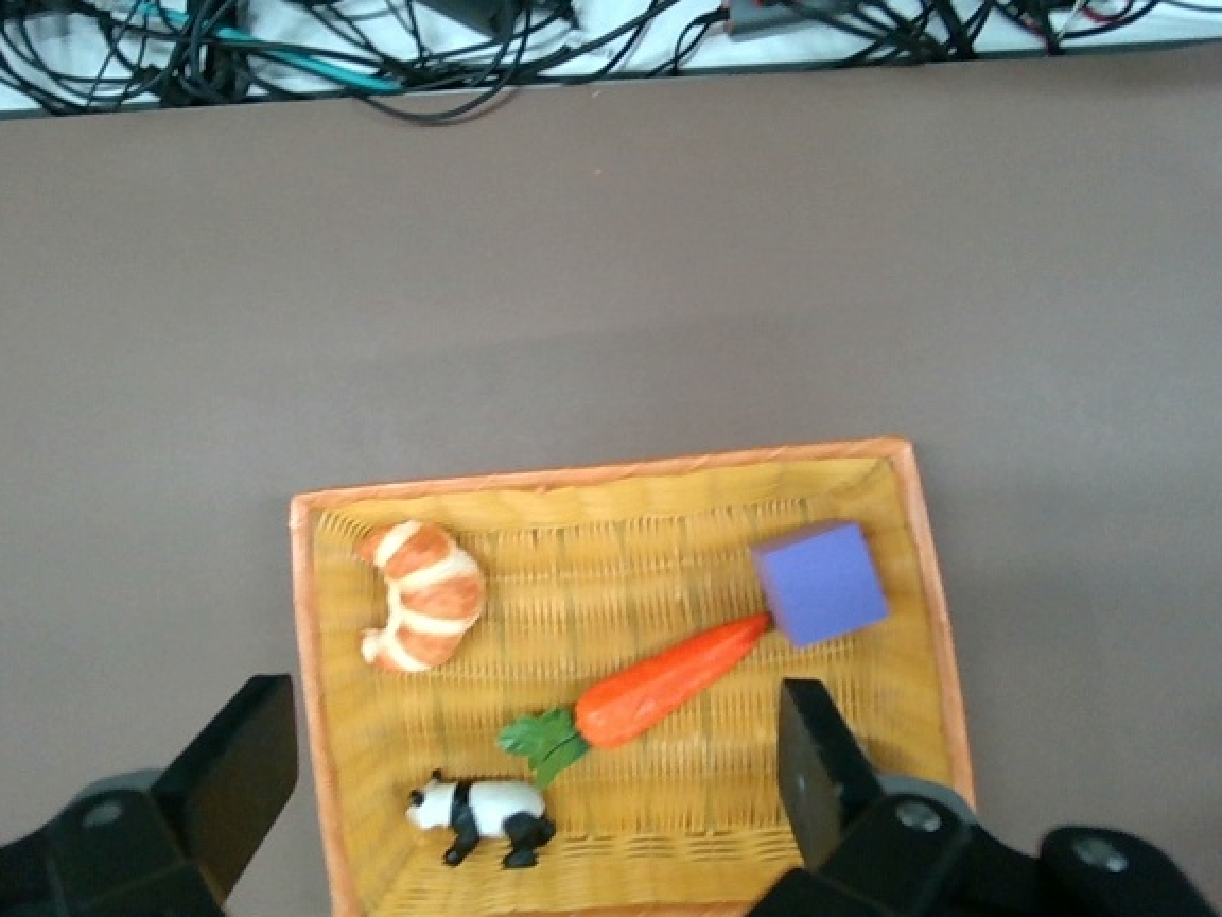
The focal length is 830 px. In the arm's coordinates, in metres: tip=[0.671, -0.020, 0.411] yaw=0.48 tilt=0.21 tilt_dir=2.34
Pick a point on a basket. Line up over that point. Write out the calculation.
Basket: pixel (612, 561)
Going straight down, the gripper lands at: (612, 570)
Offset right in the image ≈ 0.000 m
Offset up in the image ≈ 0.006 m
Image right, in the arm's axes = (cos(yaw), sin(yaw)) = (cos(0.48), sin(0.48)) = (0.887, 0.462)
Image up, in the arm's axes = (-sin(yaw), cos(yaw)) = (-0.462, 0.887)
Move = offset right × image right + offset up × image up = 0.000 × (0.887, 0.462) + 0.006 × (-0.462, 0.887) = (-0.003, 0.005) m
Target = tip + move = (0.671, -0.020) + (-0.003, 0.005) = (0.668, -0.015) m
Length of the move = √((-0.003)² + 0.005²) = 0.006 m
Lined up to begin with (within 0.02 m)? 0.006 < 0.02, so yes
